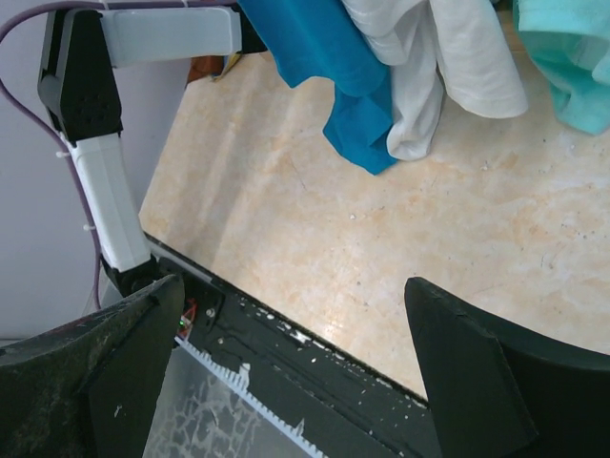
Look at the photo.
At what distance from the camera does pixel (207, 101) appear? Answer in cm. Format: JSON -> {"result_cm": 76.0}
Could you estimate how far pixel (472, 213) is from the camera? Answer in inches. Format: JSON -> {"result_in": 16.6}
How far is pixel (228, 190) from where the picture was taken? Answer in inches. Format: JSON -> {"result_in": 26.2}
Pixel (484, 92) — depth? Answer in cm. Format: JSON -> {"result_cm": 25.6}
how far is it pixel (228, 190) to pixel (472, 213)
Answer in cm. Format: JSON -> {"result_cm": 41.1}
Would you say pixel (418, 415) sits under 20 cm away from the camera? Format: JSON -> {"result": false}
